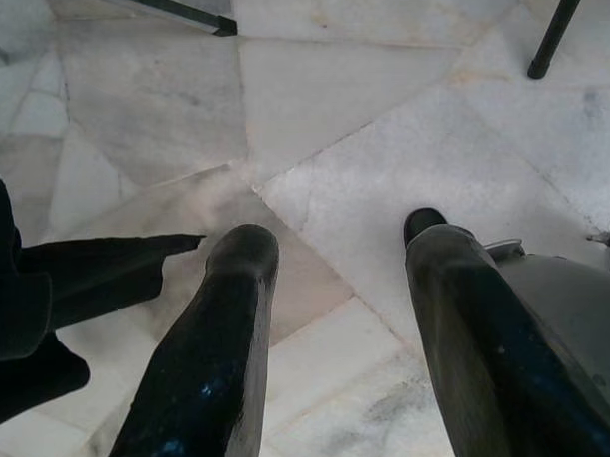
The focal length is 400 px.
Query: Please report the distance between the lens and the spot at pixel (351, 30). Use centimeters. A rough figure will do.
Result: 59cm
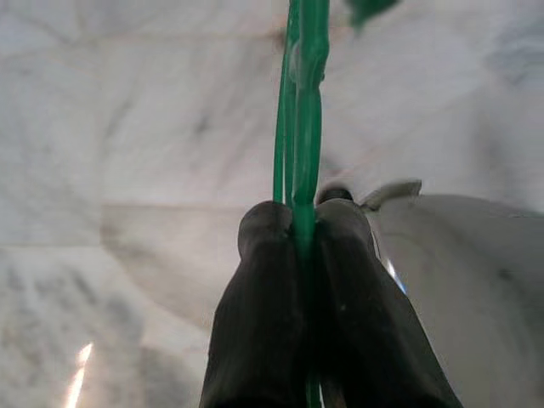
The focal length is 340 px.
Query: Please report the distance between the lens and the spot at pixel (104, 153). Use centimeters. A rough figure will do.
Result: 66cm
